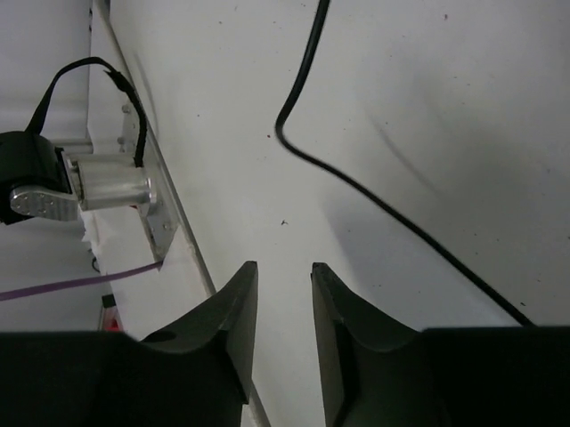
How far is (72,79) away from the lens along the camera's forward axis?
670mm

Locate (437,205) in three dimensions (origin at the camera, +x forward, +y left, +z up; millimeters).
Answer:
(146, -61, 5)

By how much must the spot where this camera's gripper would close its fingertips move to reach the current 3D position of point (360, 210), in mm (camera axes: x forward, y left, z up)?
(31, -38, 25)

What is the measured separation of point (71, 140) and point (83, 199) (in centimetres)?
44.0

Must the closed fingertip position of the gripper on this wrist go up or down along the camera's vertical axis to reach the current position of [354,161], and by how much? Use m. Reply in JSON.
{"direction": "up", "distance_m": 0.050}

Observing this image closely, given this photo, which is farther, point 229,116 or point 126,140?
point 126,140

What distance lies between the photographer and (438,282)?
0.15 meters

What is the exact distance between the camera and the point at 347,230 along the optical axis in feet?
0.62

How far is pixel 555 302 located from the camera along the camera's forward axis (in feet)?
0.39

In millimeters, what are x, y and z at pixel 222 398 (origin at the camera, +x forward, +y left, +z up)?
(63, 13, -33)

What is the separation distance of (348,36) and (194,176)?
217 millimetres

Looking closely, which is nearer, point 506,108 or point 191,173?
point 506,108

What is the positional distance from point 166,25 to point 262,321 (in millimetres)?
293

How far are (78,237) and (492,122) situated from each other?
45.40 inches

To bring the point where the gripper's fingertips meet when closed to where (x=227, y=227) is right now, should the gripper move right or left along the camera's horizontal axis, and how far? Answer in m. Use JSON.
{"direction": "left", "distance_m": 0.052}

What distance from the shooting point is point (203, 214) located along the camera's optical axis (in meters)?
0.34

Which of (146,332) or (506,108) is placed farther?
(146,332)

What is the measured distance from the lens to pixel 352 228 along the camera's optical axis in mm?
187

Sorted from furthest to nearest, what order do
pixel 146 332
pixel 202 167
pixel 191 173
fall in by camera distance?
pixel 146 332 → pixel 191 173 → pixel 202 167

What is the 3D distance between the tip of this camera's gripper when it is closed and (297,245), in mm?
79

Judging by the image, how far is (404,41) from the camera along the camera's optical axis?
14.6 cm

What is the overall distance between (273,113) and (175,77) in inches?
6.73

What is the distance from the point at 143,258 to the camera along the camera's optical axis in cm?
52.7

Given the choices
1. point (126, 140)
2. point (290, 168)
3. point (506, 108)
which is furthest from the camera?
point (126, 140)

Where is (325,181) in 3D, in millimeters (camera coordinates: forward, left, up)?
(197, -19, 20)

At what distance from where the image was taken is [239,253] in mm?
293

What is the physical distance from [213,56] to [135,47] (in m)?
0.21
